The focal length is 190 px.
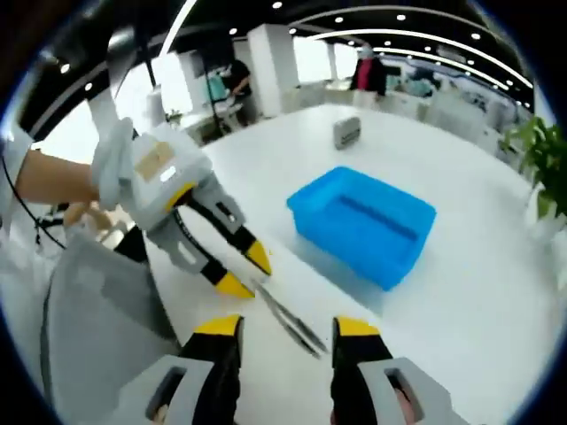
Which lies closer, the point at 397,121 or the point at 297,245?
the point at 297,245

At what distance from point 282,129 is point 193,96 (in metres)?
3.925

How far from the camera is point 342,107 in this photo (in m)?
0.893

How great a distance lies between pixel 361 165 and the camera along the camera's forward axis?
383mm

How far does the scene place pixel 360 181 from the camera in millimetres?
266

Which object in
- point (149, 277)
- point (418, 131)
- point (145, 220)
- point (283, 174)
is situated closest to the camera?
point (145, 220)

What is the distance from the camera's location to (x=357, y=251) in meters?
0.187

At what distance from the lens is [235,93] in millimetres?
1830

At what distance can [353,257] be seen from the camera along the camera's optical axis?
0.650ft

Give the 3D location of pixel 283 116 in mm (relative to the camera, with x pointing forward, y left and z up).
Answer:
(846, 10, 565)

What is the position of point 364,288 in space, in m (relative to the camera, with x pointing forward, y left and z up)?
(0.194, -0.090, -0.071)

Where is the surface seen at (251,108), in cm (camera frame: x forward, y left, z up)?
(214.7, 47.0, 159.6)

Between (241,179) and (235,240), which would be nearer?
(235,240)

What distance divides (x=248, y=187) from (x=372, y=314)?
326mm

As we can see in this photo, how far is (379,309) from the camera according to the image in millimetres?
172

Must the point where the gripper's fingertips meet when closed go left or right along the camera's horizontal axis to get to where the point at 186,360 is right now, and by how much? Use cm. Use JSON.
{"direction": "left", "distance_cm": 4.3}

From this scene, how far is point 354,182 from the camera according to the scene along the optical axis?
275 mm

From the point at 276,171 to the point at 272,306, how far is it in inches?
12.00

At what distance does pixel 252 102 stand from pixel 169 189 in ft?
8.537

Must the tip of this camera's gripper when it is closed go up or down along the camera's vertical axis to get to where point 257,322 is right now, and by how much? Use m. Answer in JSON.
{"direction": "down", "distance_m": 0.044}

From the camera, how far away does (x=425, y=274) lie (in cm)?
18.4

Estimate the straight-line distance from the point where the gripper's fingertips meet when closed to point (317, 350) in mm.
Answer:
73

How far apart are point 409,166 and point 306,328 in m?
0.413

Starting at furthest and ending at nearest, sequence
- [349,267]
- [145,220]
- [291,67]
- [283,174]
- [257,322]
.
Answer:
1. [291,67]
2. [283,174]
3. [349,267]
4. [257,322]
5. [145,220]

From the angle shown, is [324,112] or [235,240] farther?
[324,112]

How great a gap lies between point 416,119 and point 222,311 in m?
2.809

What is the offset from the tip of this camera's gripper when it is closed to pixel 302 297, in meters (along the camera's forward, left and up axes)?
(0.075, -0.015, -0.018)
